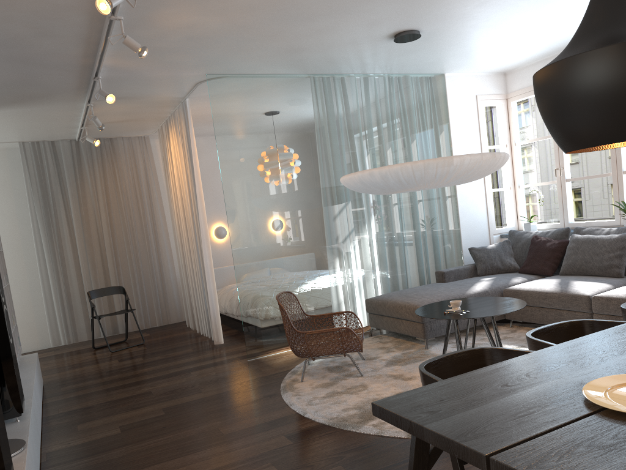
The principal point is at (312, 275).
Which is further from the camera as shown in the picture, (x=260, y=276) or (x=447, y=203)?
(x=447, y=203)

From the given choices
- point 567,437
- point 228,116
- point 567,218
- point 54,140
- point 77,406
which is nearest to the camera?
point 567,437

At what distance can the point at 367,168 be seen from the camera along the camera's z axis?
591cm

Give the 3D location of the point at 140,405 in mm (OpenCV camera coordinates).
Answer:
(-1406, 1055, 4400)

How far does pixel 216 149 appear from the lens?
27.9 ft

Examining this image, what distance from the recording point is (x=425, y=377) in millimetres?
2110

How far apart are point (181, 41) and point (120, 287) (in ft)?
12.9

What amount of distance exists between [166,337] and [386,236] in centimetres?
326

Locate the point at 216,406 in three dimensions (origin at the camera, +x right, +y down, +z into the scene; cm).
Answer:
(-74, 100, 413)

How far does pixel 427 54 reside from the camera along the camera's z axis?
540cm

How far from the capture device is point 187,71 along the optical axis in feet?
16.3

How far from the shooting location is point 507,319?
5301 millimetres

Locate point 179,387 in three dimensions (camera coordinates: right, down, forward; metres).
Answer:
(-1.18, 0.98, 4.78)

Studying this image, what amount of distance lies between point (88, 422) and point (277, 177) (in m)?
2.84

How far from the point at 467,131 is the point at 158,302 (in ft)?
15.8

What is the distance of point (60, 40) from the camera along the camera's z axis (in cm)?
383

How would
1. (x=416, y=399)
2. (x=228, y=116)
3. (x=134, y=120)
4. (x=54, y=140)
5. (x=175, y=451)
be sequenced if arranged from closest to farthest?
(x=416, y=399)
(x=175, y=451)
(x=228, y=116)
(x=134, y=120)
(x=54, y=140)

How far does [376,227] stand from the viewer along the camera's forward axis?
5997 mm

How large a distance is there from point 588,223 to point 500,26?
2465 mm

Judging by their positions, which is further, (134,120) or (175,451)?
(134,120)

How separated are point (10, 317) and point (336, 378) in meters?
2.92

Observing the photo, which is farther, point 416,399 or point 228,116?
point 228,116

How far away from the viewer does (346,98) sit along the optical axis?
227 inches
